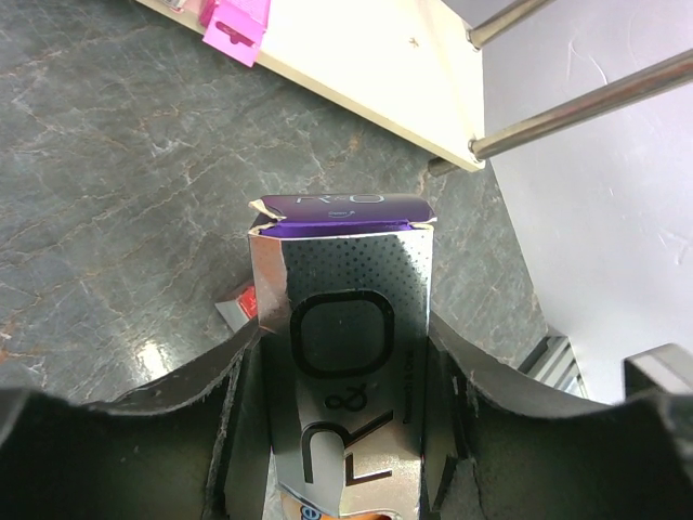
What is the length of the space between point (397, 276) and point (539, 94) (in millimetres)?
606

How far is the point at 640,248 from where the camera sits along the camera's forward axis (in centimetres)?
58.8

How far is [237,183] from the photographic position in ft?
1.224

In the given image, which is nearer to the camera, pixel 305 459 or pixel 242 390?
pixel 242 390

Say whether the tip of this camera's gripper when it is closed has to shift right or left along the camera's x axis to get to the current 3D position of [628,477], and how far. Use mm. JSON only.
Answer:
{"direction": "right", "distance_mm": 26}

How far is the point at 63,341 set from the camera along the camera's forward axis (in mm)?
275

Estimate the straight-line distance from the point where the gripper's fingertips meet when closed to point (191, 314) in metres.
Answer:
0.221

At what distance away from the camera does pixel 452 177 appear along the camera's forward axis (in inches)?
22.81

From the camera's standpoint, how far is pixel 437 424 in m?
0.098

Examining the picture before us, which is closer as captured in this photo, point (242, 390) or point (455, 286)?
point (242, 390)

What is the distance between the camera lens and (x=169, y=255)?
32.7cm

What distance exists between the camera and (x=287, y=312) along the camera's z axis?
0.108 meters

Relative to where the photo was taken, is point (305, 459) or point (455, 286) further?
point (455, 286)

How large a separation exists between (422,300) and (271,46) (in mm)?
304

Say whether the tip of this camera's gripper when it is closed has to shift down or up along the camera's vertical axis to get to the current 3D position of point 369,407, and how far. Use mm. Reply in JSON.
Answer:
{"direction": "down", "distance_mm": 21}

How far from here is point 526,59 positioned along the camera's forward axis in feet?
1.957

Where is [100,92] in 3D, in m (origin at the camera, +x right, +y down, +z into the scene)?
(-0.188, -0.126, 0.312)

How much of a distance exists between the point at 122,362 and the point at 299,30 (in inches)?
11.74

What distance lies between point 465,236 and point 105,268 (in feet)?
1.423

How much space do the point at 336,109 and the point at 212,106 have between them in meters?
0.142

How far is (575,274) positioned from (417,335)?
2.099 feet

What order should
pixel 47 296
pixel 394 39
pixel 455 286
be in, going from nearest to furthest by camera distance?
1. pixel 47 296
2. pixel 394 39
3. pixel 455 286

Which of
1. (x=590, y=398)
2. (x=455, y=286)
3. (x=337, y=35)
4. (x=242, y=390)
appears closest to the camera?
(x=242, y=390)

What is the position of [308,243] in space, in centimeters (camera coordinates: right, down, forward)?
(-1.1, -0.4, 10.3)

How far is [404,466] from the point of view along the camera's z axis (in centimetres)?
12.0

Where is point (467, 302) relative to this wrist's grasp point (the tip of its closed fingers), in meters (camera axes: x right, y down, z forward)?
(0.152, 0.036, 0.409)

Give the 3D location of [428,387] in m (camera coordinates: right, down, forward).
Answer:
(0.020, 0.033, 0.110)
